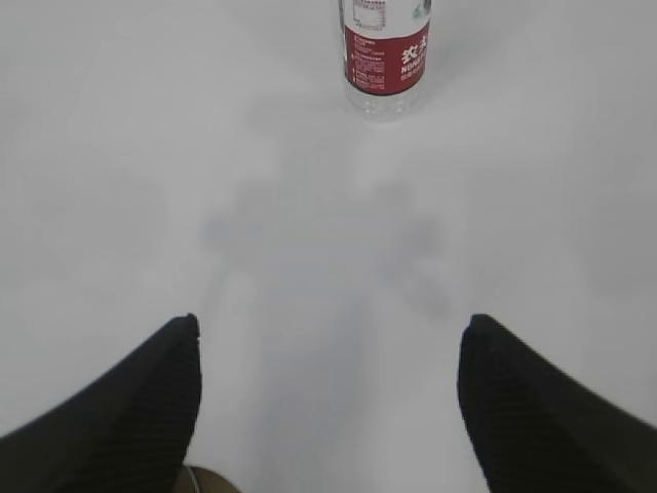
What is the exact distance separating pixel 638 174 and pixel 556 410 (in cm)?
35.1

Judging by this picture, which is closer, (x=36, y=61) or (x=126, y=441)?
(x=126, y=441)

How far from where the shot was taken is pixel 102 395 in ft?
0.269

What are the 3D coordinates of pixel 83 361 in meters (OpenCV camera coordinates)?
(-0.170, 0.091, 0.348)

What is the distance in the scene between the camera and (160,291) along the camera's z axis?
0.365 meters

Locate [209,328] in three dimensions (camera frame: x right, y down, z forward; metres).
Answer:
(-0.084, 0.069, 0.349)

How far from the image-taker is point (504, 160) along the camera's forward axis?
38.5 cm

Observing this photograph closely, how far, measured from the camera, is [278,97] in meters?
0.437

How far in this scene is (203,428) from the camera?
31.9cm

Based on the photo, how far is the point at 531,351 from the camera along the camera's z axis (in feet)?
0.325

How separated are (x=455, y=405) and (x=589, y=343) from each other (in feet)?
0.308

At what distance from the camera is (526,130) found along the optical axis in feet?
1.296

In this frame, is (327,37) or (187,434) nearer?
(187,434)

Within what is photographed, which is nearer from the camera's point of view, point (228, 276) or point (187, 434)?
point (187, 434)

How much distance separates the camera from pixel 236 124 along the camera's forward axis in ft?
1.403

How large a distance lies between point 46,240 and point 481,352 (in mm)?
385

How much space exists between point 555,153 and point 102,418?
37.8 centimetres

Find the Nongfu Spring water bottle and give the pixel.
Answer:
(385,57)
